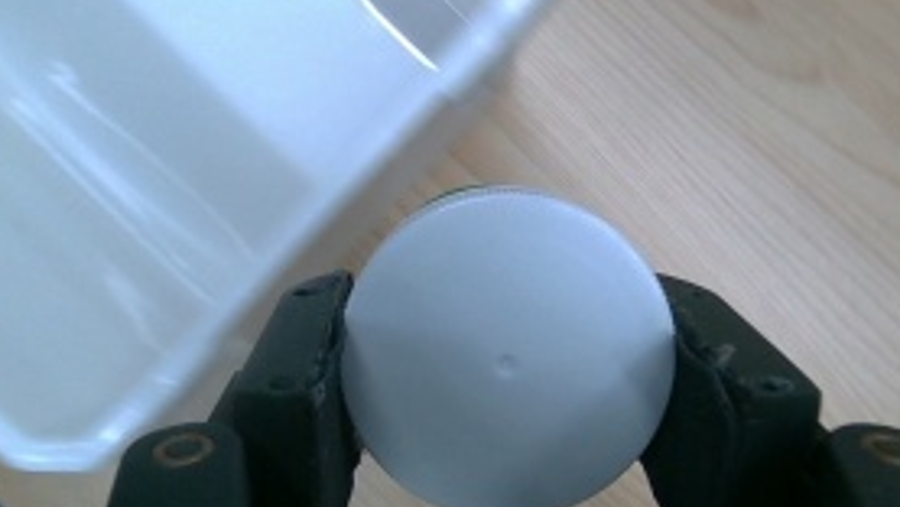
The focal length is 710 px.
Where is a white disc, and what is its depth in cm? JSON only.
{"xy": [508, 349], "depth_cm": 8.5}
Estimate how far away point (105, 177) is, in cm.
27.6
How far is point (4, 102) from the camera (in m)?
0.276
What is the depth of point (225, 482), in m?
0.064
